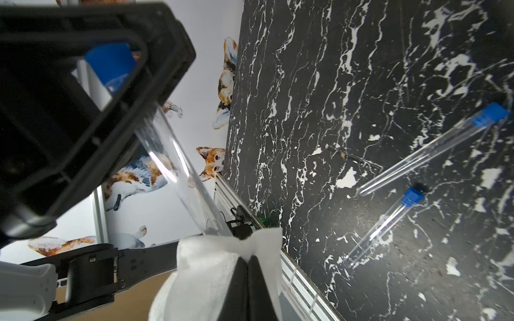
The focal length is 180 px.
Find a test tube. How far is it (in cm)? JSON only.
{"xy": [413, 196], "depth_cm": 22.2}
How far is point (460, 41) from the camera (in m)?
0.193
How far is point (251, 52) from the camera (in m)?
0.519
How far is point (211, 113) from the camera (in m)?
0.656
